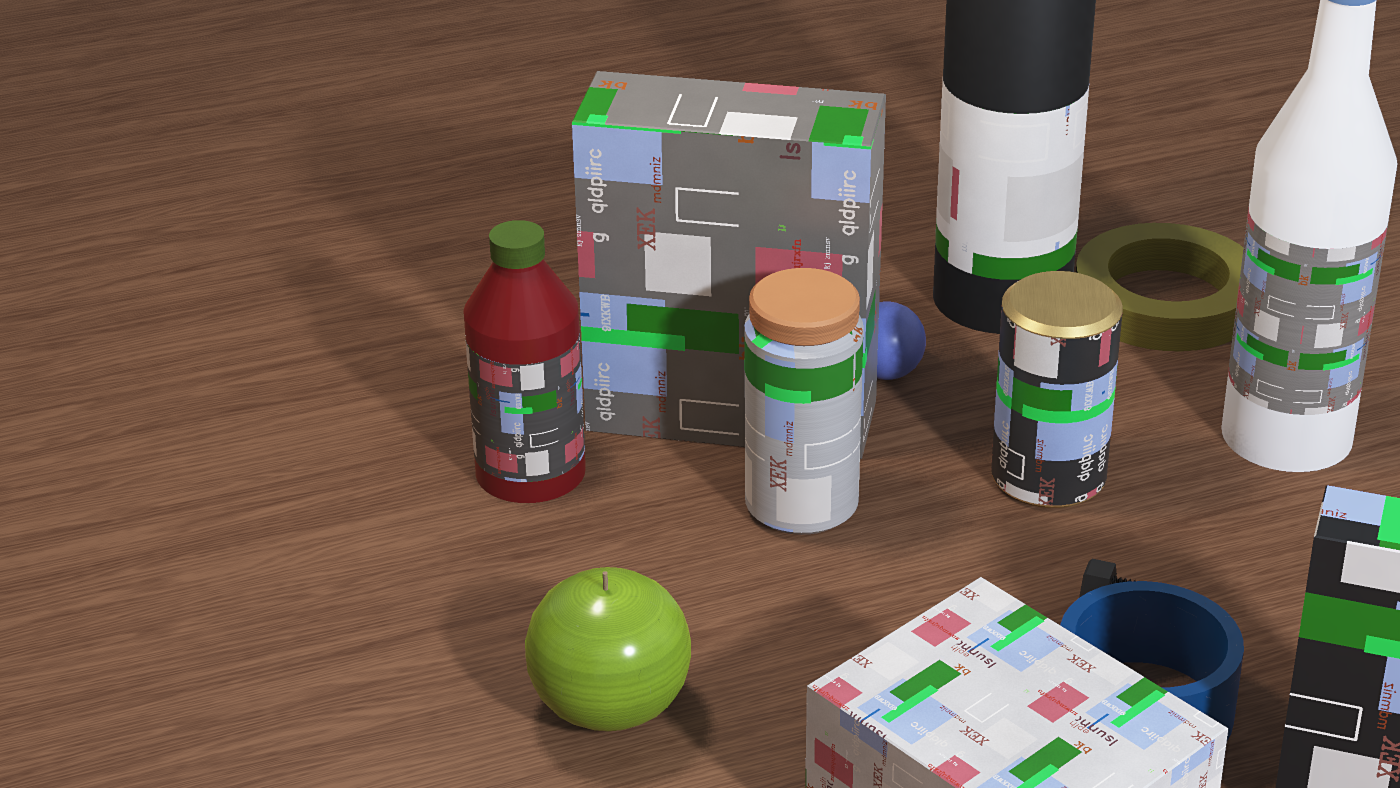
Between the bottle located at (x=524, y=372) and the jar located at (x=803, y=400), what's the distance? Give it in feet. 0.5 feet
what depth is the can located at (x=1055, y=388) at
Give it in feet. 4.7 feet
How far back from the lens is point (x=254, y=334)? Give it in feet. 5.4 feet
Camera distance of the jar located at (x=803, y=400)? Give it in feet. 4.6 feet
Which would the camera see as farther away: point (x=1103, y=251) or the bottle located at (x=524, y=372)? point (x=1103, y=251)
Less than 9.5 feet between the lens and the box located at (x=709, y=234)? yes
